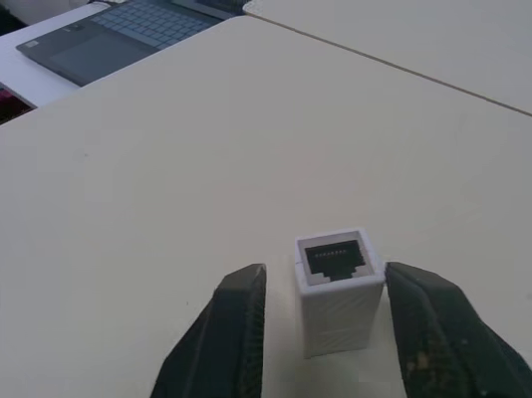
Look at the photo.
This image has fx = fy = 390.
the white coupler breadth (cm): 2.1
